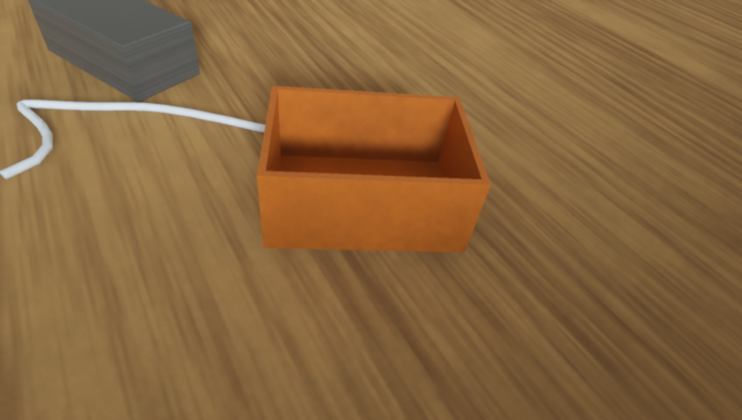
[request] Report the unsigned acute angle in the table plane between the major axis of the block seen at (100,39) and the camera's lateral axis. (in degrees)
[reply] about 34 degrees
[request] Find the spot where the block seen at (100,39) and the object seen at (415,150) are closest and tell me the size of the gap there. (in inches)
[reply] about 4.3 in
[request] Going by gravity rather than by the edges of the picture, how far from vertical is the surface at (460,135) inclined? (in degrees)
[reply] about 0 degrees
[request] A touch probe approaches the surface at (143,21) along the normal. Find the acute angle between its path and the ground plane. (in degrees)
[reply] about 90 degrees
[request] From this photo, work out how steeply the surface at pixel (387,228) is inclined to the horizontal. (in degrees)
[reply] about 90 degrees
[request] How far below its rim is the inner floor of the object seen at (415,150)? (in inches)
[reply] about 1.9 in
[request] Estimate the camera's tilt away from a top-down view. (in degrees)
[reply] about 45 degrees
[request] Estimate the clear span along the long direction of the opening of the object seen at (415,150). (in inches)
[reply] about 4.1 in
